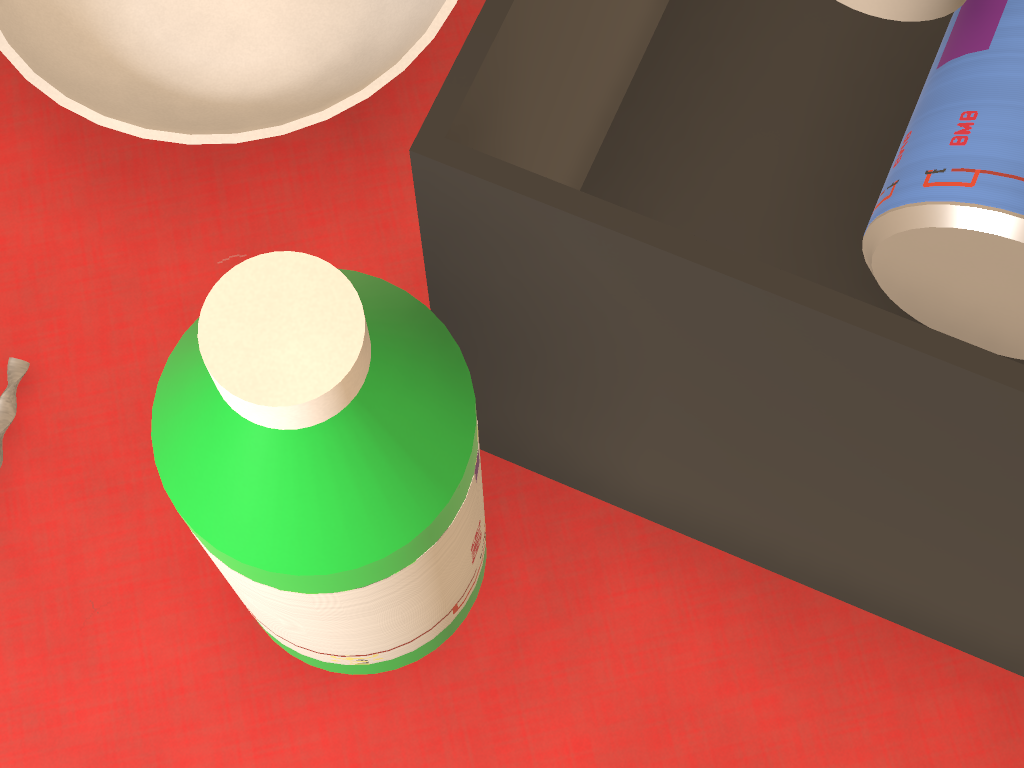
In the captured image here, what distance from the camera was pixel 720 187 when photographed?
489mm

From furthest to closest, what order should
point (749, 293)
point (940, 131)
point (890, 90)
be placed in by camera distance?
point (890, 90) > point (940, 131) > point (749, 293)

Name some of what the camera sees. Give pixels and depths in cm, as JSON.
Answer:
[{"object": "bottle", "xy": [327, 460], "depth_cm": 32.0}]

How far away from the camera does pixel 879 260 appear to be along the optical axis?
0.445 metres

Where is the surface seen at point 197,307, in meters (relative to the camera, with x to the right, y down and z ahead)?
(-0.090, -0.022, 0.481)

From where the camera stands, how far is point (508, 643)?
1.470ft

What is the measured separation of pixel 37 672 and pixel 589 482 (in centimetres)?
15.5

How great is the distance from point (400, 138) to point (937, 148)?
15.9 cm

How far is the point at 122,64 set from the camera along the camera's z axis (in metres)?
0.499

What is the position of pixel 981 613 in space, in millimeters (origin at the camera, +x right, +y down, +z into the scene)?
(115, 56, 411)

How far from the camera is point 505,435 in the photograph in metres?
0.444

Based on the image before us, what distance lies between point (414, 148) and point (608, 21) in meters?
0.133

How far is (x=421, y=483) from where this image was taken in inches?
13.20

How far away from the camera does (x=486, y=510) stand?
0.460m

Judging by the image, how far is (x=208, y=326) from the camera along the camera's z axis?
0.989 feet

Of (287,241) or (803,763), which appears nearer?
(803,763)

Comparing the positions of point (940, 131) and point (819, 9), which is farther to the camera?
point (819, 9)

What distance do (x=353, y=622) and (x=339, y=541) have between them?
0.055m
